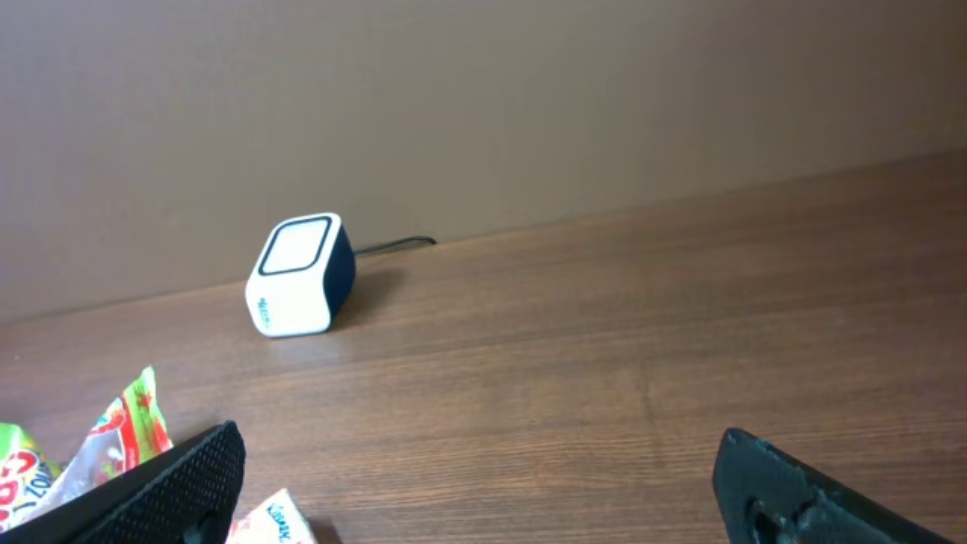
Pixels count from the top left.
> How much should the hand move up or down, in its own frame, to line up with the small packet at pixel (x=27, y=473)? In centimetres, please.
18.9 cm down
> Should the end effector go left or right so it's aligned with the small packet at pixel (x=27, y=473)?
left
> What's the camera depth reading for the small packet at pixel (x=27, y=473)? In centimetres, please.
32.6 cm
